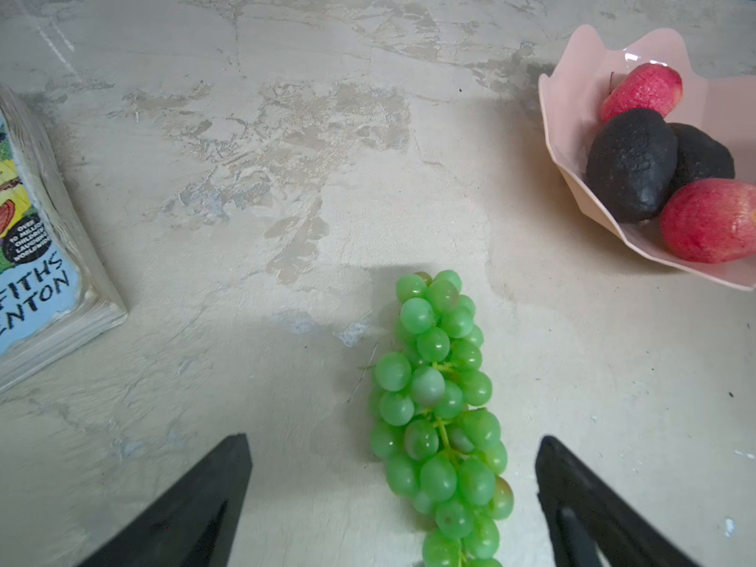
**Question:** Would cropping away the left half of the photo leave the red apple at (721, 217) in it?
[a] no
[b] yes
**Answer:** b

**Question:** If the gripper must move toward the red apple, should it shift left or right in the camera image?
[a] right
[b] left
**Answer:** a

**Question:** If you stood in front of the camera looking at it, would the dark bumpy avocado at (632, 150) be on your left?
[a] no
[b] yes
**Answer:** b

